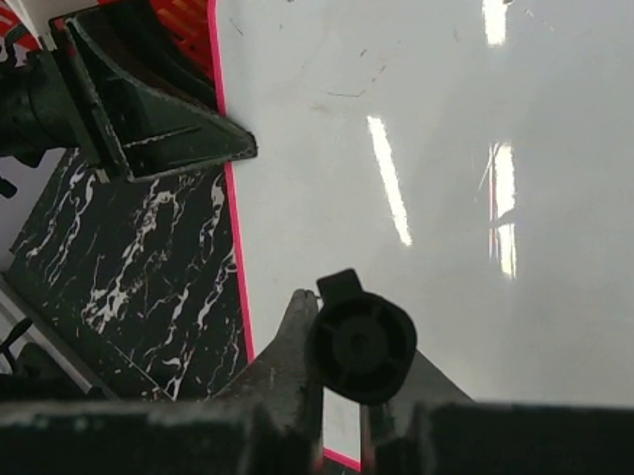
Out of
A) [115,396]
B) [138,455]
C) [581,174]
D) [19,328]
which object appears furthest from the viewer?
[19,328]

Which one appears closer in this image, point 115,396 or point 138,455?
point 138,455

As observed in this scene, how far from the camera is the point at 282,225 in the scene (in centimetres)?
34.3

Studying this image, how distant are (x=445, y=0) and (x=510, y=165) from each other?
7.7 centimetres

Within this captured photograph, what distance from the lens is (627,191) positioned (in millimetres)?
215

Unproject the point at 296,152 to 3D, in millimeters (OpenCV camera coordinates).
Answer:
(-12, -48, 322)

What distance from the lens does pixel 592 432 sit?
0.112ft

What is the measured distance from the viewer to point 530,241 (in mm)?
247

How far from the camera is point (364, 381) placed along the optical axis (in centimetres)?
8.9

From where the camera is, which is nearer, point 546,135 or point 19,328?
point 546,135

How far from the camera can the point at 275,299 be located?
364 millimetres

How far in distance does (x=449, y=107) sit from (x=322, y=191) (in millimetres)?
91

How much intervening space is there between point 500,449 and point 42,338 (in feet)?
2.195

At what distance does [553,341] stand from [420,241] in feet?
0.258

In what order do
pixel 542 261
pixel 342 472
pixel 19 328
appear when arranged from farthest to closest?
1. pixel 19 328
2. pixel 342 472
3. pixel 542 261

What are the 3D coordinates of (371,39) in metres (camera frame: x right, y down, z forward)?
(0.026, -0.095, 0.272)

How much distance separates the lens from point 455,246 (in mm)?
271

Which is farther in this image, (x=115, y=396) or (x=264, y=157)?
(x=115, y=396)

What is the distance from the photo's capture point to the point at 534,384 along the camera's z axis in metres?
0.261

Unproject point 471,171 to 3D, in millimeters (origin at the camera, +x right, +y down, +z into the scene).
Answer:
(71, -30, 255)

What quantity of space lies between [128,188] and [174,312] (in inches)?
7.27

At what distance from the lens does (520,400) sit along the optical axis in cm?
26.7

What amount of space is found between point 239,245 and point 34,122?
0.148m
